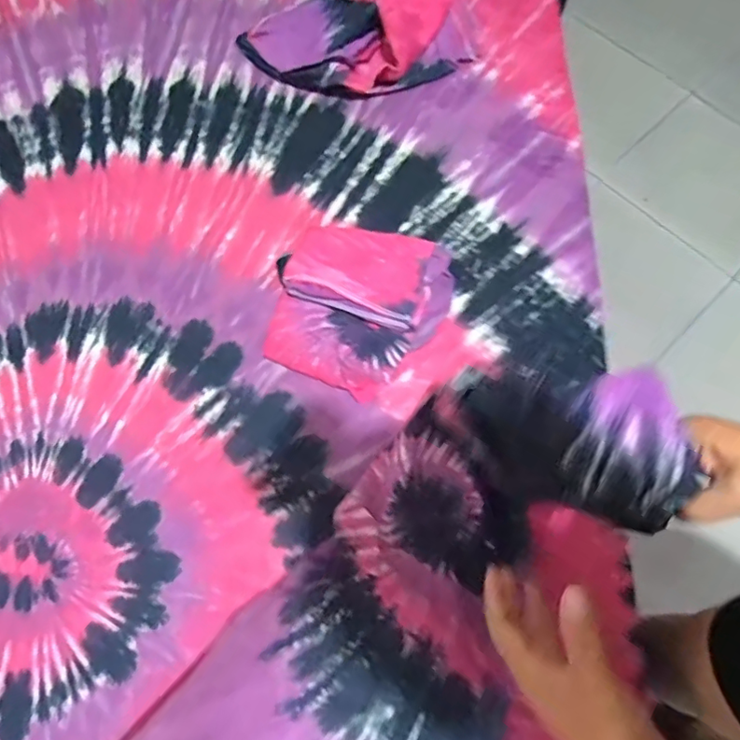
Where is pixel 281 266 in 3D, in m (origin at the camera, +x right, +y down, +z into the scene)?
(-0.120, -0.140, 0.740)

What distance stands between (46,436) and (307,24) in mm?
718

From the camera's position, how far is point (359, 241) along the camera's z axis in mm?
736

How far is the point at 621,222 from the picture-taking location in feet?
4.638

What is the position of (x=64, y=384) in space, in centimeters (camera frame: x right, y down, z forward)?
(-39.6, 2.0, 71.0)

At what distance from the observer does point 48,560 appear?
2.085 feet

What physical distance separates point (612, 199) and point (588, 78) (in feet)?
1.395

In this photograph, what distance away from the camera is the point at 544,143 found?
2.714 ft

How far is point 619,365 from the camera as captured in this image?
143.4 cm

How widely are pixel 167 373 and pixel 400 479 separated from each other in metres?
0.336

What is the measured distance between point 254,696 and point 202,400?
36.6 centimetres

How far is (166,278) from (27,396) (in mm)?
233

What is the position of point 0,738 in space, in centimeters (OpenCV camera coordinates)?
(-39.2, 39.1, 57.8)

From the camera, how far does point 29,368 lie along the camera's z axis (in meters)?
0.722

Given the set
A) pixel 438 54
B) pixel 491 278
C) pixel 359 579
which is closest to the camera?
pixel 359 579

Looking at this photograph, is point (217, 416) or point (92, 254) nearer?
point (217, 416)

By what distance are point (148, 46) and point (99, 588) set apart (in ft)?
2.713

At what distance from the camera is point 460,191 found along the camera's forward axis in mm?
783

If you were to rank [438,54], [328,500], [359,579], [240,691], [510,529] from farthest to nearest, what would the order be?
1. [438,54]
2. [328,500]
3. [510,529]
4. [359,579]
5. [240,691]

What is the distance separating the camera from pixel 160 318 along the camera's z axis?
0.735 m

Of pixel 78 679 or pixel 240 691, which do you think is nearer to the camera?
pixel 240 691

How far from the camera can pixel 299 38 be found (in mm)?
855

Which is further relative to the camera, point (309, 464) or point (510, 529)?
point (309, 464)
